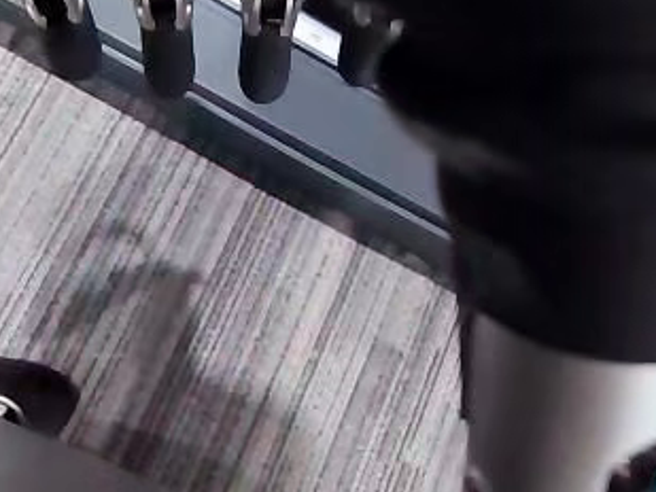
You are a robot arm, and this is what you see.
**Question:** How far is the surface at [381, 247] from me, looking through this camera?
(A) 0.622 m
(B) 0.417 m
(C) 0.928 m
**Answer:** (A)

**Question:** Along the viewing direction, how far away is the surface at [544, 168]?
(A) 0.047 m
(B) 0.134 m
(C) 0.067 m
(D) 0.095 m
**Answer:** (C)

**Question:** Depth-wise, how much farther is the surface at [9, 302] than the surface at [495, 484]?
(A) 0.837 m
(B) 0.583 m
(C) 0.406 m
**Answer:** (C)

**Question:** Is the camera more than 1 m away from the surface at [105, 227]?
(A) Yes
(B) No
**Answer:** (B)

